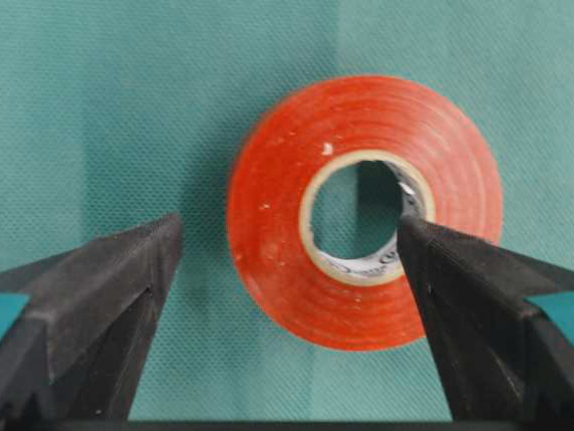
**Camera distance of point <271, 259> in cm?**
16.2

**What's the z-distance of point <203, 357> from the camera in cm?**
18.8

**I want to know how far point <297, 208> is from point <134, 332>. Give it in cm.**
5.1

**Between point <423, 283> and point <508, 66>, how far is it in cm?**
7.5

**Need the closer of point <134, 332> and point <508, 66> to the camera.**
point <134, 332>

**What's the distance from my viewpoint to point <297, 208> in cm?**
16.1

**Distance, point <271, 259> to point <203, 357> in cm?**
4.5

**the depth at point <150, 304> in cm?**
14.3

